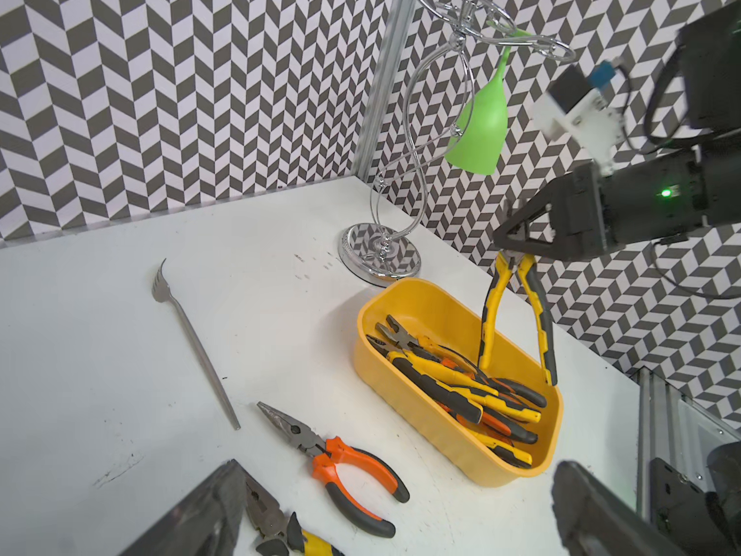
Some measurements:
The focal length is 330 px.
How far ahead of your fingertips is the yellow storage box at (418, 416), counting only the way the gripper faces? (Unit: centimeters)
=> 18.4
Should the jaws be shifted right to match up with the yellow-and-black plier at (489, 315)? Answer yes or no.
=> Yes.
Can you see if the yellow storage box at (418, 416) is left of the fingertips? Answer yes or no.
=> No.
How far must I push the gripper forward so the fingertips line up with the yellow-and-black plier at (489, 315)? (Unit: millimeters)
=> 249
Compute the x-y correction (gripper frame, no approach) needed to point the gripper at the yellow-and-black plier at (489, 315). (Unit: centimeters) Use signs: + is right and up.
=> [11.8, -10.5]
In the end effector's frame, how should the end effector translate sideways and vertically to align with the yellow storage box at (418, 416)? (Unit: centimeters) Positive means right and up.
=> [3.6, -17.9]
